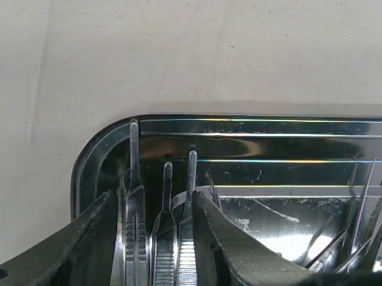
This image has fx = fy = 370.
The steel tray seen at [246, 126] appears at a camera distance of 17 cm.
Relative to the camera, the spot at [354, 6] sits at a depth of 17 cm.
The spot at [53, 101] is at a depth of 16 cm.
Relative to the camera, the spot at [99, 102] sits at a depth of 16 cm.
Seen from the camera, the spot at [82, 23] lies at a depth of 16 cm.
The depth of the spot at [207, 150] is 17 cm.
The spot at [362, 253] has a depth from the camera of 18 cm.
